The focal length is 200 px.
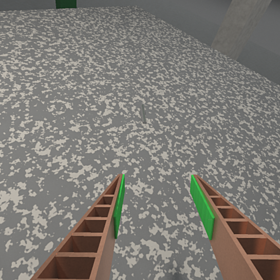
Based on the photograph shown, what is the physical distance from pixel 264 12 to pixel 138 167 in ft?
8.957

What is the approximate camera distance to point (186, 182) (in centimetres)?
30.0

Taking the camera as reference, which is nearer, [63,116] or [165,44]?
[63,116]

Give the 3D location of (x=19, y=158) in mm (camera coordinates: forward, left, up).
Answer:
(269, 163, -25)

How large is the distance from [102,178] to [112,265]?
10.6cm

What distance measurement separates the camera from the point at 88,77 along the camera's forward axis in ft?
1.398

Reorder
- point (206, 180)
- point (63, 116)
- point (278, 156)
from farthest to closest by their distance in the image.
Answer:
point (278, 156) > point (63, 116) > point (206, 180)

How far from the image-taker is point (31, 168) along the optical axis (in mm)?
263

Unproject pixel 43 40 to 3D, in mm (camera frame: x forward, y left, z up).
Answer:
(492, 240, 248)

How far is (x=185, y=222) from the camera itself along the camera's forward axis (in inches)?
10.16

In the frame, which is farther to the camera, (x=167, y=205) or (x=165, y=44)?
(x=165, y=44)

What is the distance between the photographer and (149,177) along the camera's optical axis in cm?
29.2

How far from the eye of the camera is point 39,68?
412 mm

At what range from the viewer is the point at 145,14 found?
2.617 ft

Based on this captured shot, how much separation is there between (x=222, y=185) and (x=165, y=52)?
446 mm

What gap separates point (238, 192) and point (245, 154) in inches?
3.60

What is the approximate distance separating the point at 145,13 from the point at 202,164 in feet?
2.424

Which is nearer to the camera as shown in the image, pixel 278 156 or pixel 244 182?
pixel 244 182

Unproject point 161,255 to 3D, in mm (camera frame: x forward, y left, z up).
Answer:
(226, -25, -133)

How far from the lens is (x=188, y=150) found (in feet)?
1.129

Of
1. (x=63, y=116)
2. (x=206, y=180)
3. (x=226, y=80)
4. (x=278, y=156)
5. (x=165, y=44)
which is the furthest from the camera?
(x=165, y=44)

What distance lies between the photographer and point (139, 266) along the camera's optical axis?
21.5 cm
